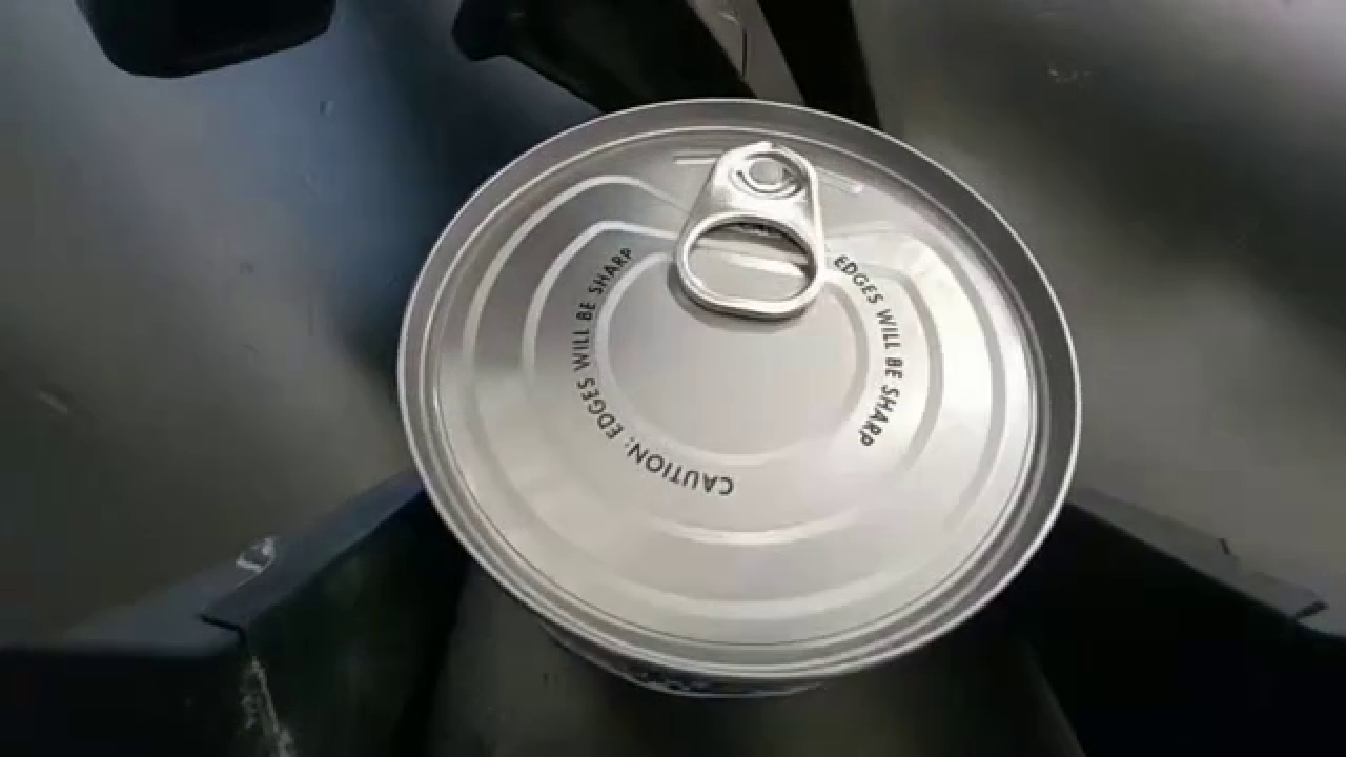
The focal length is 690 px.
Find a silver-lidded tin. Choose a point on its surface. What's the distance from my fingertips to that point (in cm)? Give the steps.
Where the fingertips would meet: at (739, 495), depth ≈ 10.9 cm
Silver-lidded tin: at (745, 438), depth ≈ 8.2 cm
Ahead = object depth - fingertip depth = 8.2 - 10.9 = -2.7 cm
Right of the fingertips ≈ -0.2 cm
Down from the fingertips ≈ -1.1 cm
Straight-line distance = √(ahead² + right² + down²) = √((-2.7)² + (-0.2)² + (-1.1)²) = 2.9 cm
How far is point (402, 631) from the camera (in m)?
0.086
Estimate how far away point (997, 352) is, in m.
0.087
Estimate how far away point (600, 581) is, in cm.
7.4
